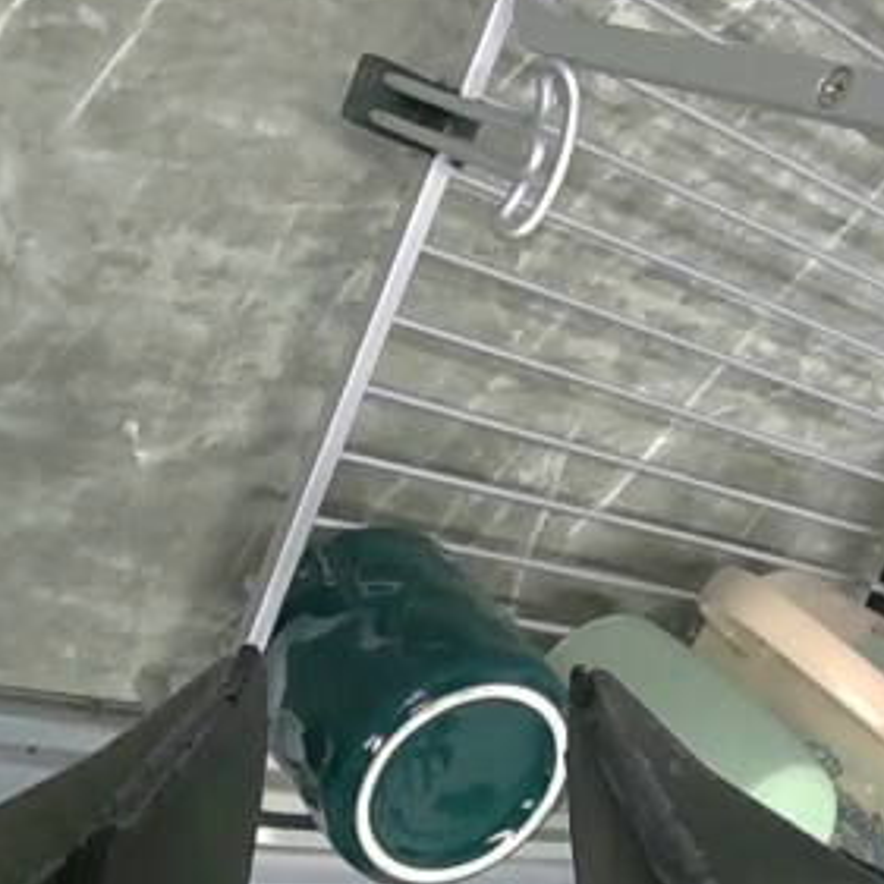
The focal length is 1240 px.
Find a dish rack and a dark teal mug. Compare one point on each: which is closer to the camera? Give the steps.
Dish rack: pixel (841, 108), depth: about 22.3 cm
Dark teal mug: pixel (416, 703), depth: about 34.1 cm
Comparison: 22.3 < 34.1
Answer: dish rack
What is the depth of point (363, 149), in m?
0.402
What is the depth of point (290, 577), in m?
0.379
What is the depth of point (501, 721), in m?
0.356
